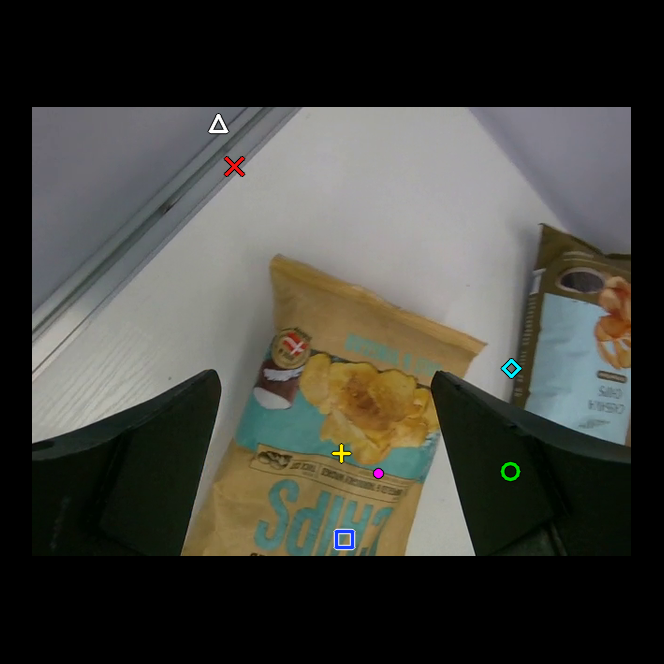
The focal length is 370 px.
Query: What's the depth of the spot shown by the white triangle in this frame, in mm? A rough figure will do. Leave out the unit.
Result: 325
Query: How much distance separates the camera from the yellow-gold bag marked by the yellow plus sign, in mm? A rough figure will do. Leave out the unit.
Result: 282
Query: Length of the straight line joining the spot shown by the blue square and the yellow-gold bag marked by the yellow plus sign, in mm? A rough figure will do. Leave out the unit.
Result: 69
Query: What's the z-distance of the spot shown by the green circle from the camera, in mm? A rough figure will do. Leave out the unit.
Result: 87
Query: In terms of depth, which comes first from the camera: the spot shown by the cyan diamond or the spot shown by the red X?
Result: spot shown by the red X
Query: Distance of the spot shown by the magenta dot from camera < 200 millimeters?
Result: Nope
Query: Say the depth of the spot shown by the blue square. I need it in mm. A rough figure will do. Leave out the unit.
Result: 285
